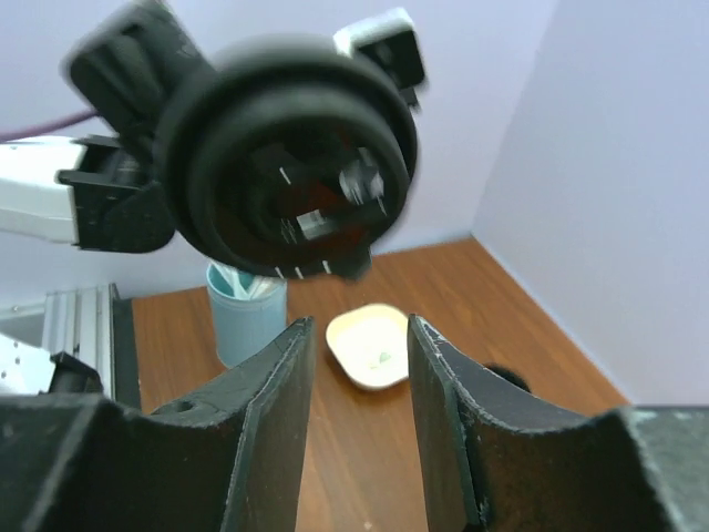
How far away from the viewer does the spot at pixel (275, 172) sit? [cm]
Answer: Roughly 13.8 centimeters from the viewpoint.
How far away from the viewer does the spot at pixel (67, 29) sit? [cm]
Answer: Roughly 49.2 centimeters from the viewpoint.
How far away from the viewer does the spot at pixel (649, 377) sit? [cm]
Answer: Roughly 66.7 centimeters from the viewpoint.
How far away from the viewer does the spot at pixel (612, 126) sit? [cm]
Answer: Roughly 66.2 centimeters from the viewpoint.
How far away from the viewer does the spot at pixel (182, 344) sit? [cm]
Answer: Roughly 67.4 centimeters from the viewpoint.
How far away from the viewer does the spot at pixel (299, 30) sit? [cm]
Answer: Roughly 59.1 centimeters from the viewpoint.
